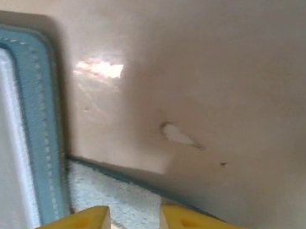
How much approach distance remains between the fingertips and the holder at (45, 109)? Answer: roughly 0.3 inches
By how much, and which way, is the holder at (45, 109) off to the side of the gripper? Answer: left 0.9 inches
